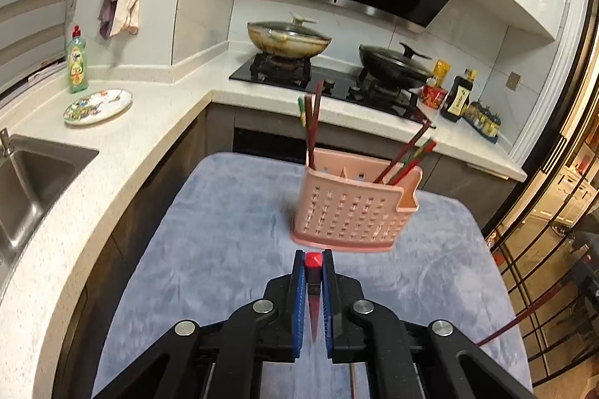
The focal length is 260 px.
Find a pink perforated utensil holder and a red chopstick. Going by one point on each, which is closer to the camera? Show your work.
Pink perforated utensil holder: pixel (343, 212), depth ≈ 36.3 cm
Red chopstick: pixel (429, 146), depth ≈ 32.7 cm
Depths: 32.7 < 36.3
Closer to the camera: red chopstick
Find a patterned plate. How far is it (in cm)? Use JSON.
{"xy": [101, 111], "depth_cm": 43.6}
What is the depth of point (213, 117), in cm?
72.8
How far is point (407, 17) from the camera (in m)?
0.918
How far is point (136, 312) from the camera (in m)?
0.249
